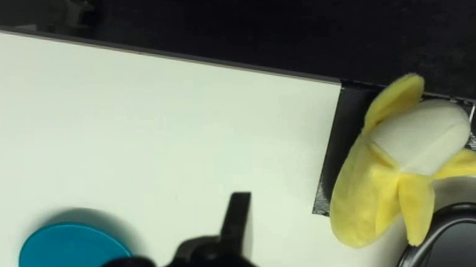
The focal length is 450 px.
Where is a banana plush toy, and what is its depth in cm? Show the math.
Location: (361, 199)
Edge pixels: (334, 236), (459, 106)
Size in pixels = √((459 - 334)² + (236 - 106)²) = 180 px
Physical size ≈ 11.8 cm
Depth = focal length · physical size / size in pixels = 450 · 11.8 / 180 = 29.5 cm
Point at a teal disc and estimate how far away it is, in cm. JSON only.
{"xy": [66, 266], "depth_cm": 38.3}
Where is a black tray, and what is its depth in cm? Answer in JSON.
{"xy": [459, 266], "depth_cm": 37.3}
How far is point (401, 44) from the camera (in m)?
1.082
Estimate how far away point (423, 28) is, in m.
1.069
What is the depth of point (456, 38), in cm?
107.2
